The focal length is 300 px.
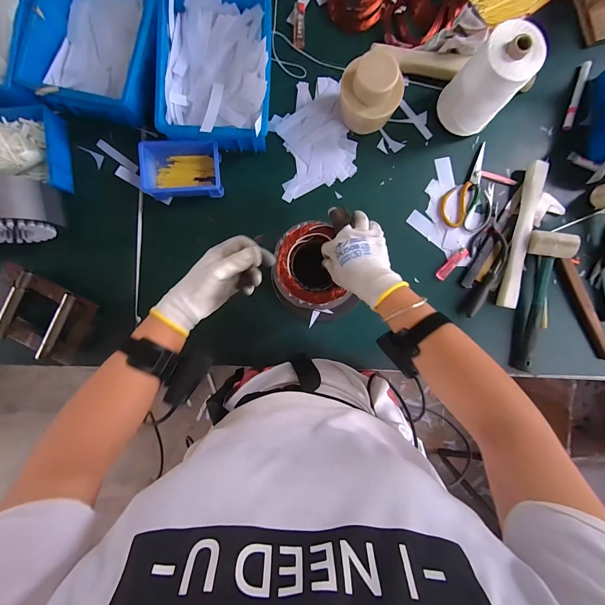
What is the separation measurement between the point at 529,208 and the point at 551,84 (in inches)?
10.74

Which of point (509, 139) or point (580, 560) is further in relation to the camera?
point (509, 139)

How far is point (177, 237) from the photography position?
0.643 metres

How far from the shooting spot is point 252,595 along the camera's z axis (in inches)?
6.06

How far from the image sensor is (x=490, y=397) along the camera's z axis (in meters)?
0.306

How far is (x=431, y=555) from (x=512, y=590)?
0.051 meters

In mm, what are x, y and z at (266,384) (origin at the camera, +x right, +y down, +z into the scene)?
(-51, 116, 431)

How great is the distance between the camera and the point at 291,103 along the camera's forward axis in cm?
62.9

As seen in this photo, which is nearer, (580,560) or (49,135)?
(580,560)

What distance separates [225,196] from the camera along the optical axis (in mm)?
640

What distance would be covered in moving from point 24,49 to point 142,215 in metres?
0.320

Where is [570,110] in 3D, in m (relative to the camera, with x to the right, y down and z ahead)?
(0.566, -0.405, 0.640)

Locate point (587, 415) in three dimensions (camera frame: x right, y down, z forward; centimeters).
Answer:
(119.3, 47.3, 126.9)

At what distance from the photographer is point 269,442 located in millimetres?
260

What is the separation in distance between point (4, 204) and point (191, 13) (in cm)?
49.1

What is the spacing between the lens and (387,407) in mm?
426

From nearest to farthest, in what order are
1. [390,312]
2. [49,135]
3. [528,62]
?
[390,312], [528,62], [49,135]

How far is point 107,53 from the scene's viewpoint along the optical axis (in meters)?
0.582

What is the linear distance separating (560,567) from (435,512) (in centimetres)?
7.7

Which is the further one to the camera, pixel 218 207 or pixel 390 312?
pixel 218 207

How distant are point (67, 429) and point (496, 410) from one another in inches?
16.85

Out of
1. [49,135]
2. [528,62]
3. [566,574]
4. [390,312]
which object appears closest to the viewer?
[566,574]

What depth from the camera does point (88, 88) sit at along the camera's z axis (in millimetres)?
569
